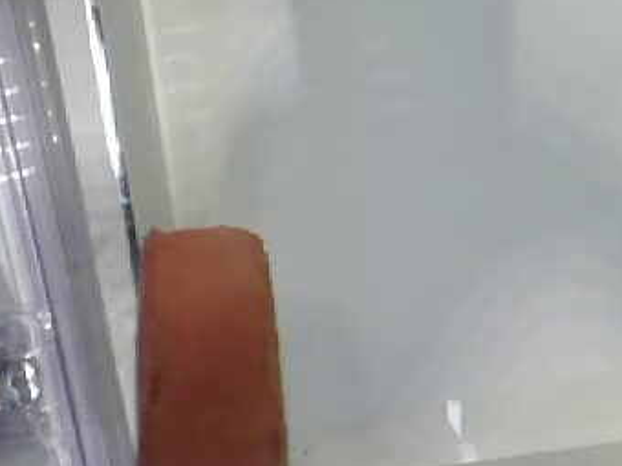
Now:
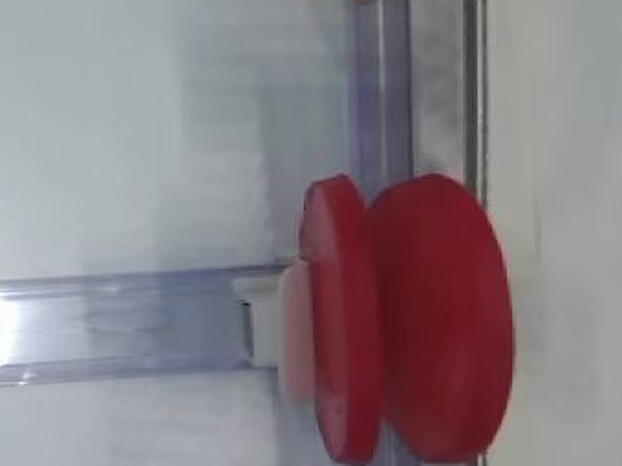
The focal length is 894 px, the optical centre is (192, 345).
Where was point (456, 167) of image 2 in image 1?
out of view
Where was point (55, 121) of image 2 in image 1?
out of view
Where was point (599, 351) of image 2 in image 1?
out of view
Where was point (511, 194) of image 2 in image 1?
out of view
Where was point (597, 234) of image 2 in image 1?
out of view
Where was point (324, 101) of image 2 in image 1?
out of view
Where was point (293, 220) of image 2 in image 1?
out of view
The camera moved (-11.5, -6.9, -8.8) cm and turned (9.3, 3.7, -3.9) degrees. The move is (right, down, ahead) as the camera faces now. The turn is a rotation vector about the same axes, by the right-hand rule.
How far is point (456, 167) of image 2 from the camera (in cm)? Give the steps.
Same point in image 1: out of view, so can't triangulate
Depth by eye ≈ 28.7 cm
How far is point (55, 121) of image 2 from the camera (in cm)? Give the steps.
Same point in image 1: out of view, so can't triangulate
Depth by eye ≈ 28.1 cm
